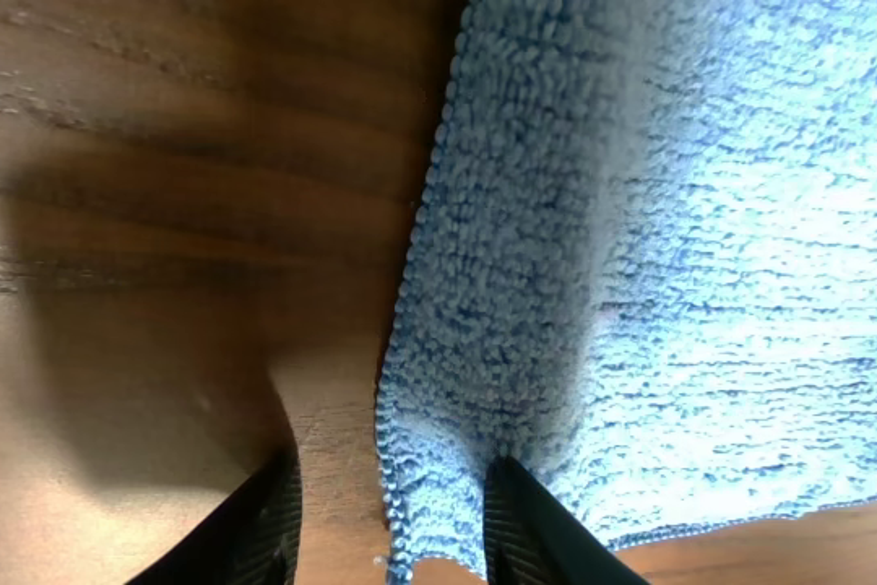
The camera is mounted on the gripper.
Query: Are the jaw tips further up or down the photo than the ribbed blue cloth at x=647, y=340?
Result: down
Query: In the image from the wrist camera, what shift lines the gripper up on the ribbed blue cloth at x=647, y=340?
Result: right by 5.3 cm, then up by 1.8 cm
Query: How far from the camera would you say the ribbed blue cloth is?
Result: ~10.5 cm
